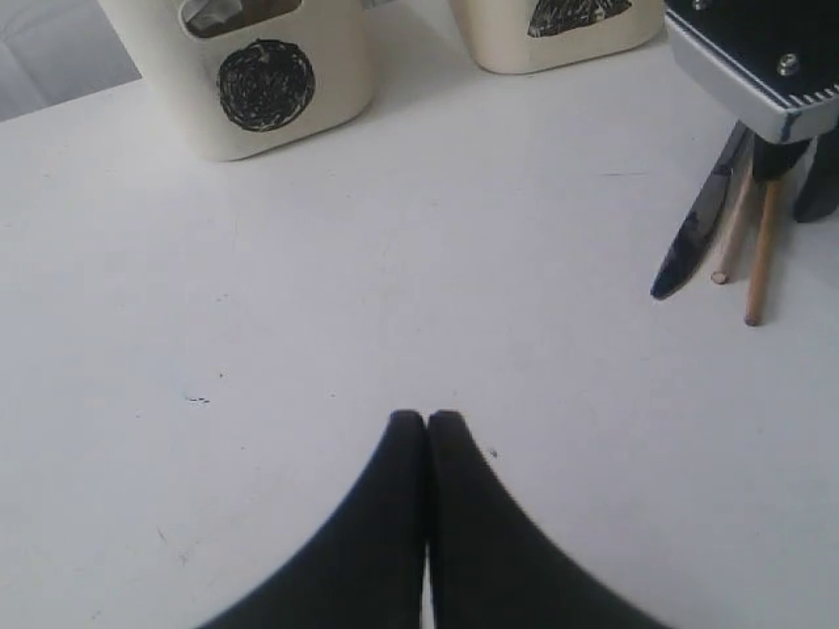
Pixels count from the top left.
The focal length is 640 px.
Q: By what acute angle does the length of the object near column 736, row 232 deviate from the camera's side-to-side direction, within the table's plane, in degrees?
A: 62
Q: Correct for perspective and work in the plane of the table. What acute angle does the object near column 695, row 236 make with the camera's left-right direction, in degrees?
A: 57
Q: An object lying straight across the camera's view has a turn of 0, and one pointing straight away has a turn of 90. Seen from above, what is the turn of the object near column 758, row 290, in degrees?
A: 65
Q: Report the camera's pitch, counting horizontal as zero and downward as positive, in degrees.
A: 45
